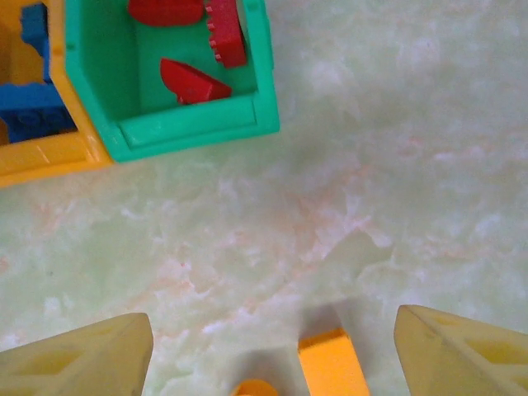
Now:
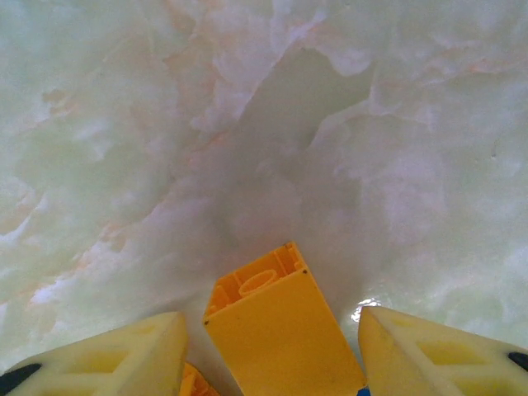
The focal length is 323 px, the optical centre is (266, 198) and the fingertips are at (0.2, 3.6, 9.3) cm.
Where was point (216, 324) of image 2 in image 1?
[303, 354]
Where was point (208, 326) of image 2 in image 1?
[299, 354]
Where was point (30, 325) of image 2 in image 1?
[197, 344]
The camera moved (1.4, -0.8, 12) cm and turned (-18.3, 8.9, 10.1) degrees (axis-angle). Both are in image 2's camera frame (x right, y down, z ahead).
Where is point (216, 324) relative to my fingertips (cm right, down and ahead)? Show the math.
Same point in image 1: (303, 354)
Lens distortion: small
With the camera's turn undone = (303, 354) rotated by (18.3, -8.9, -10.1) degrees = (267, 236)
Disparity in y = 236 − 324 = -88 px
Pixels from centre = 236 − 198 = 38 px
Depth = (focal length × move down − pixels from centre × move ahead) ÷ disparity = (323 × (-0.8) − 38 × 12) ÷ (-88) = (-258.4 − 456) ÷ (-88) = -714.4 ÷ (-88) = 8.1 cm
Right of the camera = (x − centre x) × depth ÷ focal length = (216 − 266) × 8.1 ÷ 323 = -1.3 cm
Down from the camera = (y − centre y) × depth ÷ focal length = (324 − 198) × 8.1 ÷ 323 = 3.2 cm
Offset = (right, down, depth) − fingertips = (-1.3, 3.2, 8.1) − (0.2, 3.6, 9.3) = (-1.5, -0.4, -1.2) cm
Between the fingers? yes
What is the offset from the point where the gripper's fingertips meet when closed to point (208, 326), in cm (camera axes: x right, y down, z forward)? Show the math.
Same point in image 1: (299, 354)
Lens distortion: small
With the camera's turn undone = (299, 354) rotated by (18.3, -8.9, -10.1) degrees = (263, 237)
Disparity in y = 237 − 326 = -89 px
Pixels from centre = 237 − 198 = 39 px
Depth = (focal length × move down − pixels from centre × move ahead) ÷ disparity = (323 × (-0.8) − 39 × 12) ÷ (-89) = (-258.4 − 468) ÷ (-89) = -726.4 ÷ (-89) = 8.2 cm
Right of the camera = (x − centre x) × depth ÷ focal length = (208 − 266) × 8.2 ÷ 323 = -1.5 cm
Down from the camera = (y − centre y) × depth ÷ focal length = (326 − 198) × 8.2 ÷ 323 = 3.2 cm
Offset = (right, down, depth) − fingertips = (-1.5, 3.2, 8.2) − (0.2, 3.6, 9.3) = (-1.7, -0.4, -1.1) cm
Between the fingers? yes
